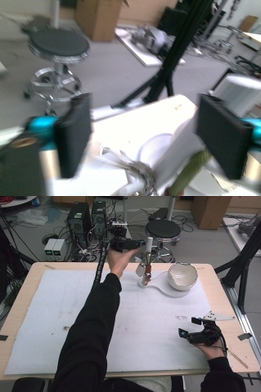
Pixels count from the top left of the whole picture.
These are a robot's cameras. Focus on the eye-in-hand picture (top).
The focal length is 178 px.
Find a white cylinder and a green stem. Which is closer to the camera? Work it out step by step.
White cylinder: at (239, 91), depth ≈ 10.1 cm
Green stem: at (191, 171), depth ≈ 13.1 cm
Comparison: 10.1 < 13.1
Closer: white cylinder
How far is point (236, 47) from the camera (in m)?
3.748
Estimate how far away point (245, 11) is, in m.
3.498
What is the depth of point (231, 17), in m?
3.539
